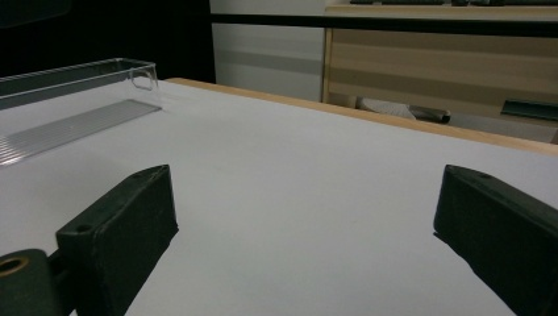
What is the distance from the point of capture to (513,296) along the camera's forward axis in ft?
0.224

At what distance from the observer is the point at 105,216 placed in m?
0.063

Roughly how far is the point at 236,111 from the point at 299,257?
12.28 inches

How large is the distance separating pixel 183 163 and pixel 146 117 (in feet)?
0.576

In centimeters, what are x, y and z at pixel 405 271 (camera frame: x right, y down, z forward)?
(8.7, 7.8, 19.4)

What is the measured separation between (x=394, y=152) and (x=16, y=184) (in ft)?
1.343

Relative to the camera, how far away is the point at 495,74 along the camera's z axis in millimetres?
1162

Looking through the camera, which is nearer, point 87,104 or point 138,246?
point 138,246

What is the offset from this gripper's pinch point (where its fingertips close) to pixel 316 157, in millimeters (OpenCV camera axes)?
(35, -7, 220)

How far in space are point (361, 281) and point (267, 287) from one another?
62mm

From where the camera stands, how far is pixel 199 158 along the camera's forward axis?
333 millimetres

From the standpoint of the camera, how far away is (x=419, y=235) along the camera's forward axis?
0.223m

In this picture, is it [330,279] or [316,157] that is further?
[316,157]

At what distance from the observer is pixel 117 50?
1.163m

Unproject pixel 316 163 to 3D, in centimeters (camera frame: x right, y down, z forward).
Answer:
(4.2, 0.7, 31.8)

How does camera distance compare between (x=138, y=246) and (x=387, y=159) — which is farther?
(x=387, y=159)

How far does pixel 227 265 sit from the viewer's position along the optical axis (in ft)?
0.659

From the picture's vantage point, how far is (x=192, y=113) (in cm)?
45.9

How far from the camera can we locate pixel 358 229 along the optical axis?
22.9 centimetres

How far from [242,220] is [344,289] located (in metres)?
0.098

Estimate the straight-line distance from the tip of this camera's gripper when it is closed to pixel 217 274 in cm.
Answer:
12.1

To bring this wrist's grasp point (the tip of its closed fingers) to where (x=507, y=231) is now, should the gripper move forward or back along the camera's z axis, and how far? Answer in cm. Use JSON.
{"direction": "back", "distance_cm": 4.4}

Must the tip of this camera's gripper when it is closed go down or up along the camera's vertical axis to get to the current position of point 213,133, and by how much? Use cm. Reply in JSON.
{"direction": "up", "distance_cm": 3.9}

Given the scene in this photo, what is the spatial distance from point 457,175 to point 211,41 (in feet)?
5.750

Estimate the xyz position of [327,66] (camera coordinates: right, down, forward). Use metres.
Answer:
(0.257, -0.483, 1.514)

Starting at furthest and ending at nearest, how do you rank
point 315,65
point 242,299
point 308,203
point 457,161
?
point 315,65
point 457,161
point 308,203
point 242,299

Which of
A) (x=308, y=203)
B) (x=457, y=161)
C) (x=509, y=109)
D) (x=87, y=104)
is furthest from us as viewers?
(x=509, y=109)
